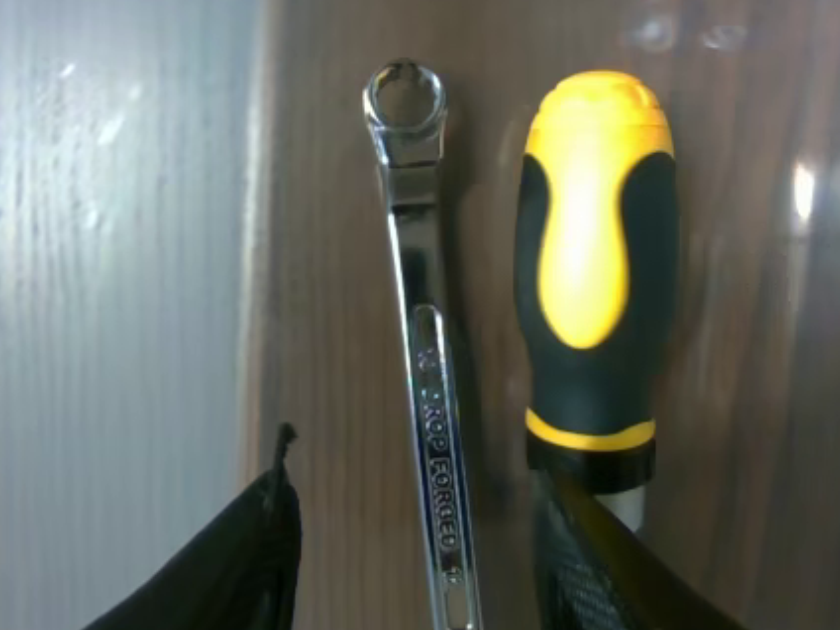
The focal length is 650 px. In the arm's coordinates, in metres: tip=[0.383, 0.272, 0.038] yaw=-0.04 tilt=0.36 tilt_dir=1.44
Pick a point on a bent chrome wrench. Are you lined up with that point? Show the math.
Bent chrome wrench: at (407, 145)
Going straight down, the gripper lands at: (406, 445)
Offset right in the picture ~ 0.000 m
Offset up in the picture ~ 0.060 m
Picture right, in the arm's axes = (cos(yaw), sin(yaw)) = (cos(-0.04), sin(-0.04)) = (0.999, -0.040)
Picture up, in the arm's axes = (-sin(yaw), cos(yaw)) = (0.040, 0.999)
Move = offset right * picture right + offset up * picture up = 0.000 * (0.999, -0.040) + 0.060 * (0.040, 0.999) = (0.002, 0.060) m
Goal = tip + move = (0.383, 0.272) + (0.002, 0.060) = (0.385, 0.332) m
Distance to move = sqrt(0.002**2 + 0.060**2) = 0.060 m
Lined up (within 0.02 m)? 0.060 >= 0.02, so no
